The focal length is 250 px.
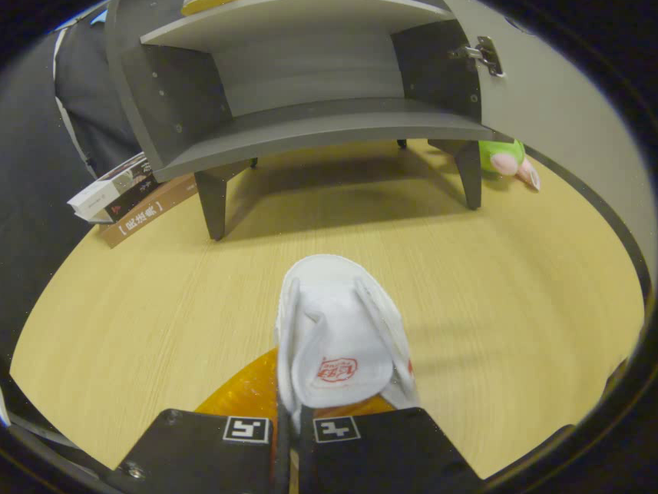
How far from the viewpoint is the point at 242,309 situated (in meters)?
0.21

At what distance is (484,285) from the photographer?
0.674 ft

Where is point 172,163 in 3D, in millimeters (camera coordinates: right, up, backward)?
(-154, 102, -207)

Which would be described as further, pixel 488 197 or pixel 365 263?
pixel 488 197

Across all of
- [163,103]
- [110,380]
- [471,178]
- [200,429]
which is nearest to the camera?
[200,429]

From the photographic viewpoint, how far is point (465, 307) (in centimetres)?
18.9

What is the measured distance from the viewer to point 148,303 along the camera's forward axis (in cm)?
22.3

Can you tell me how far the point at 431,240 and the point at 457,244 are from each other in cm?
3.1

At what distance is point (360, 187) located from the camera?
0.38 meters

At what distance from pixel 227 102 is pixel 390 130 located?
1.183 ft

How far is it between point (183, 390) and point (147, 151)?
25.3cm

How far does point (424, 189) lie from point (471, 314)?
0.24m

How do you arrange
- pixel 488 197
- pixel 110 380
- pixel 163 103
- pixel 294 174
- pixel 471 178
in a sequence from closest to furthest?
pixel 110 380
pixel 163 103
pixel 471 178
pixel 488 197
pixel 294 174

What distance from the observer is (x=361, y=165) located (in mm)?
448

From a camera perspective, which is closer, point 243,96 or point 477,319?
point 477,319

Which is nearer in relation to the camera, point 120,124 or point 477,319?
point 477,319

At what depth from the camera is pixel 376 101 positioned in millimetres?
334

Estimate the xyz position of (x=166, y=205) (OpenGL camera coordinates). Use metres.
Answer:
(-0.308, 0.098, -0.408)

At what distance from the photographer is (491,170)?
333 millimetres

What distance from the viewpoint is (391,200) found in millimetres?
342

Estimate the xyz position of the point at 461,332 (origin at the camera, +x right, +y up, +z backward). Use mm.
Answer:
(109, -74, -171)

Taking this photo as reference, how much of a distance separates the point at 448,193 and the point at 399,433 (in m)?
0.37

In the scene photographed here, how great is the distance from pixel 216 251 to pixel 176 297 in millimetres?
86
